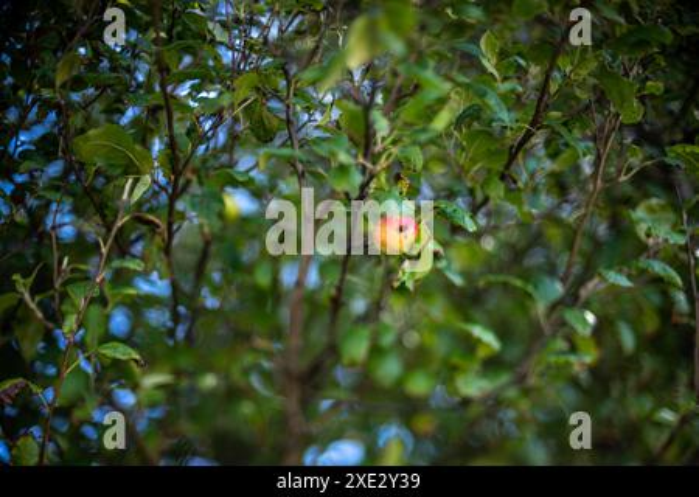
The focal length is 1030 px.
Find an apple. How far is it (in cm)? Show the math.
Position in the image: (395, 233)
Opposite edges: (373, 241), (418, 225)
Apparent size = sqrt((418 - 373)^2 + (241 - 225)^2) = 48 px
Actual size: about 4.9 cm
Distance = focal length * actual size / apparent size = 1030 * 4.9 / 48 = 105.1 cm
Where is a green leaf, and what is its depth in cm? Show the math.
Position in the image: (112, 149)
Opposite edges: (75, 139), (151, 162)
Apparent size = sqrt((151 - 75)^2 + (162 - 139)^2) = 79 px
Actual size: about 8.8 cm
Distance = focal length * actual size / apparent size = 1030 * 8.8 / 79 = 114.7 cm
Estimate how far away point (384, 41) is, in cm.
89.0
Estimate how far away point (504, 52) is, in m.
1.217
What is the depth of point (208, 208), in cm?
117.8
